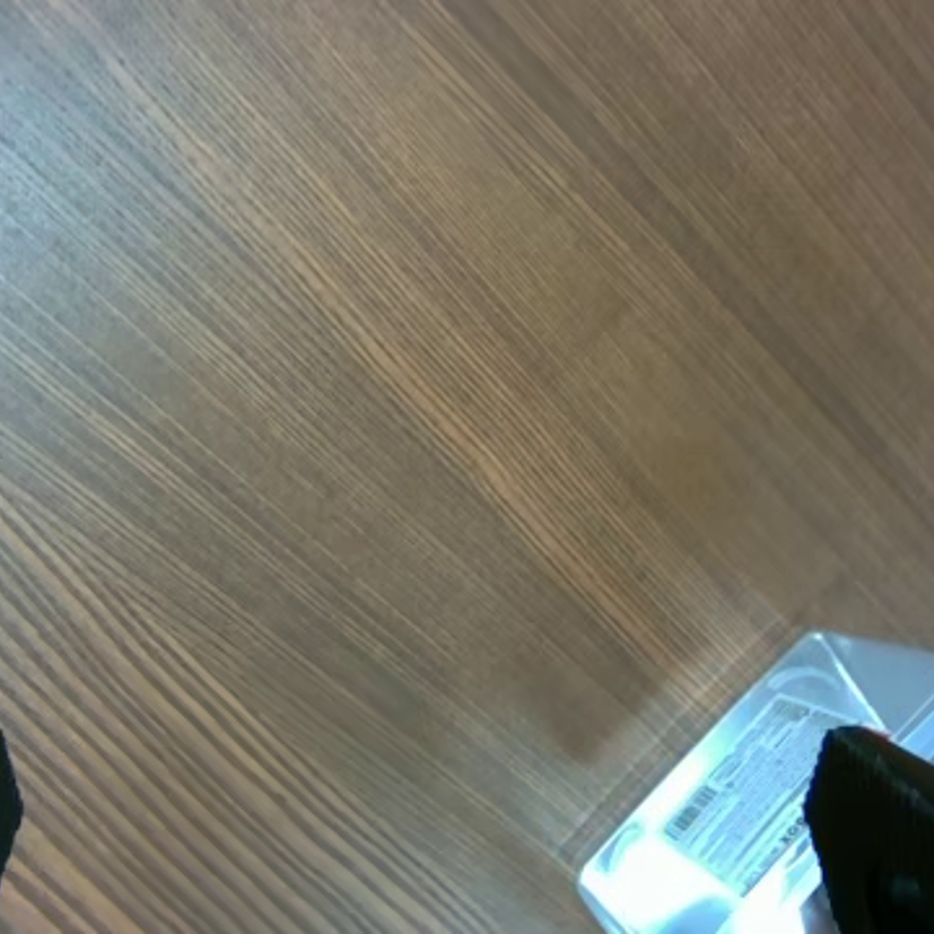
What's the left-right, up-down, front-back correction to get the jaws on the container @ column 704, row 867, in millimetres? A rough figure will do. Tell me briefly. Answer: Approximately 104 mm right, 191 mm down and 139 mm forward.
